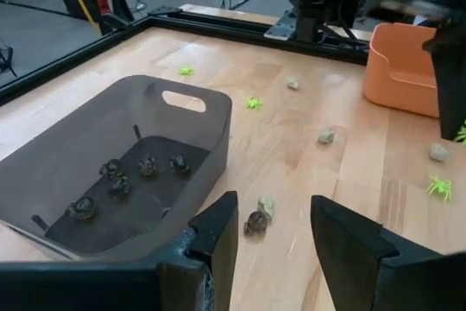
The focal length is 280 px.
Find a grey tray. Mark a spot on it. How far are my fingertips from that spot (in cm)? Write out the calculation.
Where the fingertips would meet: pixel (270, 206), depth: about 11.0 cm
Grey tray: pixel (57, 160), depth: about 26.0 cm
Forward = object depth - fingertip depth = 26.0 - 11.0 = 15.0 cm
Right of the fingertips: about -18.6 cm
Down from the fingertips: about -1.7 cm
Distance = sqrt(forward^2 + right^2 + down^2) = sqrt(15.0^2 + (-18.6)^2 + (-1.7)^2) = 24.0 cm
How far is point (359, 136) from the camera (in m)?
0.37
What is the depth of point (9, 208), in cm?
22.4
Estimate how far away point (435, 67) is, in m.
0.22
